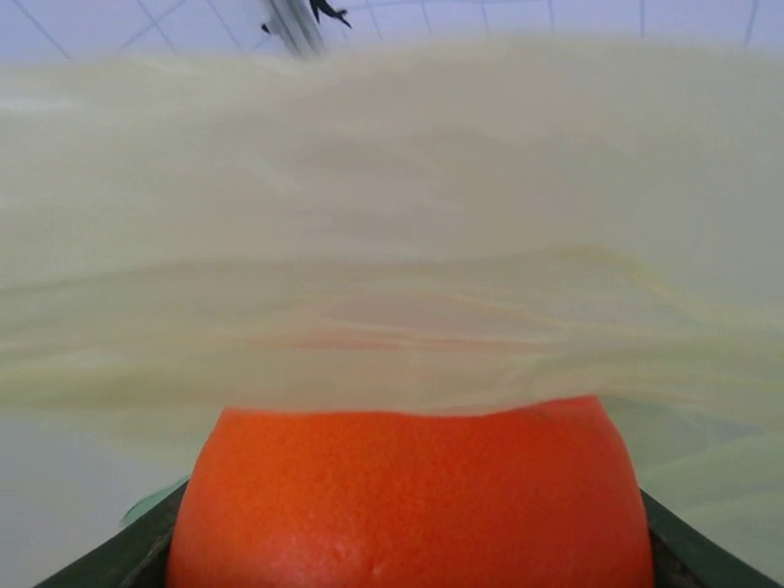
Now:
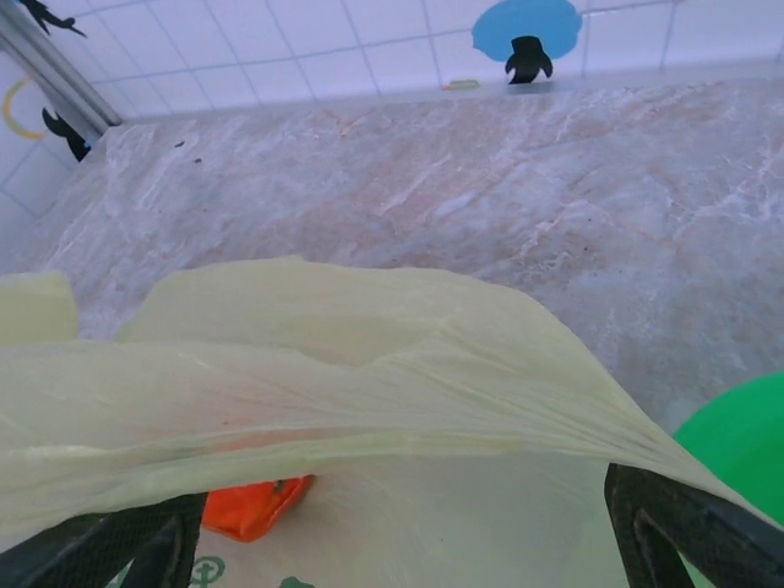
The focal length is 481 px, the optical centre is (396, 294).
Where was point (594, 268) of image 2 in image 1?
out of view
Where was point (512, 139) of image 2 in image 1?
out of view
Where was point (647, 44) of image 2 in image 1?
out of view
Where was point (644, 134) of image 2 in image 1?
out of view
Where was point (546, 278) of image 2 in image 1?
out of view
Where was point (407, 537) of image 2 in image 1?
out of view
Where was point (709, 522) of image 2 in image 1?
on the gripper
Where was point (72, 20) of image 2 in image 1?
[345, 11]
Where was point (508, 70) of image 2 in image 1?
out of view
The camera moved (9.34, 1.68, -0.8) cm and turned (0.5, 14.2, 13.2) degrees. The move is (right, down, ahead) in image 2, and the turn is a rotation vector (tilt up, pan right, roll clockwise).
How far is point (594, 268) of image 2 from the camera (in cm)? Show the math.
Same point in image 1: out of view, so can't triangulate
Estimated depth: about 29.2 cm
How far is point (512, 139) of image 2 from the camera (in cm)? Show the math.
Same point in image 1: out of view, so can't triangulate
Estimated depth: about 37.5 cm
